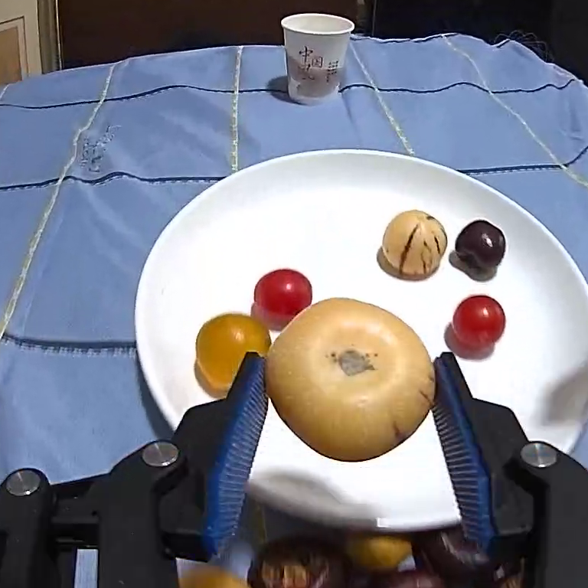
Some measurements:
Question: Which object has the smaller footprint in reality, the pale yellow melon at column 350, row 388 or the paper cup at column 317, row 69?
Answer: the pale yellow melon

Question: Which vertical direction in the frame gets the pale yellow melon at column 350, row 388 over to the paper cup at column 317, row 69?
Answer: up

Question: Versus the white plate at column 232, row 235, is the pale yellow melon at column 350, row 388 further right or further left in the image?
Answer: right

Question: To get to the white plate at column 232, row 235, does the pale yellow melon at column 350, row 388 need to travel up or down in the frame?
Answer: up

